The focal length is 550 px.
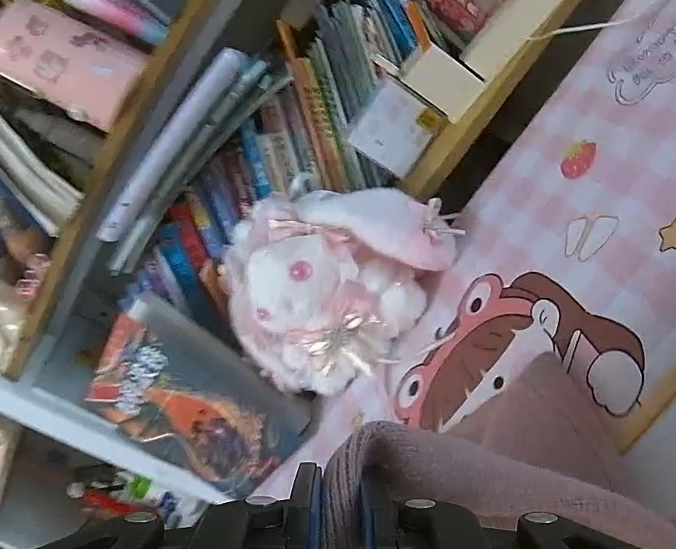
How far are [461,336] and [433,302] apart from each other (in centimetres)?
6.8

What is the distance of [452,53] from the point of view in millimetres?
531

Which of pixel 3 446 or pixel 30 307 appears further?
pixel 3 446

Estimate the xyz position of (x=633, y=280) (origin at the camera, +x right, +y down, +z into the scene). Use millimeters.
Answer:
(177, -1, 300)

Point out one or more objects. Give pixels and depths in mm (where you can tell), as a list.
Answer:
- pink-and-white plush toy [331, 290]: 478 mm
- dusty pink garment [546, 467]
- packed bookshelf [71, 163]: 528 mm

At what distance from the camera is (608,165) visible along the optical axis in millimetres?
371

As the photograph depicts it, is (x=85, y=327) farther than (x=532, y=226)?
Yes

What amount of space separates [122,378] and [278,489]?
0.212m

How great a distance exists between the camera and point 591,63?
0.451m

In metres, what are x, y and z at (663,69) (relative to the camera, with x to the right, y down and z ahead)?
(0.249, -0.167, 0.357)

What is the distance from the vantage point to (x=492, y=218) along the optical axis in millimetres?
475

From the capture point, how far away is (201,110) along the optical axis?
46.5 cm

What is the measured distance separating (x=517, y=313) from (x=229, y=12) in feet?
1.332

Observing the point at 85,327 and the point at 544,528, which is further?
the point at 85,327

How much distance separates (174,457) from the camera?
619 millimetres

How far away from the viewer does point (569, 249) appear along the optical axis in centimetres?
36.8

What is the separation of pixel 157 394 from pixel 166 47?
35.7cm

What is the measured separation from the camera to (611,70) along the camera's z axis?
1.377 ft
